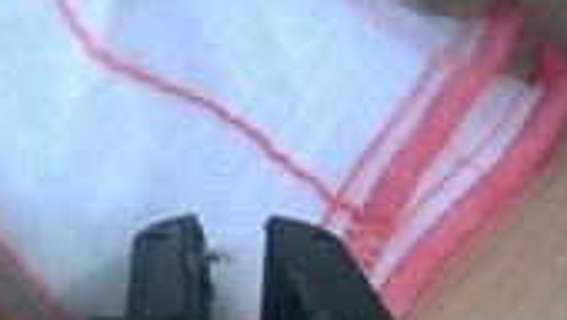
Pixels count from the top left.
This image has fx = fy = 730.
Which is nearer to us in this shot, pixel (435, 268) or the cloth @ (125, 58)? the cloth @ (125, 58)
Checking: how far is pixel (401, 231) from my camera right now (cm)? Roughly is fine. Somewhere near 14 centimetres.
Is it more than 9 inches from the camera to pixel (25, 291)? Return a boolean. false
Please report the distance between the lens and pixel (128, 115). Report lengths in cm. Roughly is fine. 12 centimetres or so.
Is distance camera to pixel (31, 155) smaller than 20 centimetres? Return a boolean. true
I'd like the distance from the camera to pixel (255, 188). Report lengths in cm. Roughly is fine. The depth is 12 centimetres.
